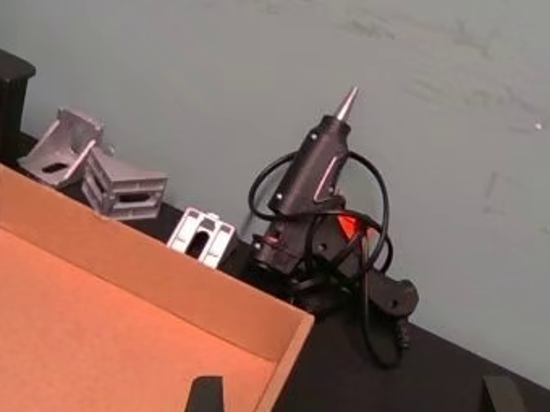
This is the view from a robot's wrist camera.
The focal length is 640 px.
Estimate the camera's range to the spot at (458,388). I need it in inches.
14.9 in.
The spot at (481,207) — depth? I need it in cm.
39.3 cm.
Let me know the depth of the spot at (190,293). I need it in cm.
35.4 cm.
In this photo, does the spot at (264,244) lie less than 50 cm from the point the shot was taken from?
Yes.
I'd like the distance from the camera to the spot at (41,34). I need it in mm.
471 mm.
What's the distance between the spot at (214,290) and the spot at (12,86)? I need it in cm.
15.5 cm.
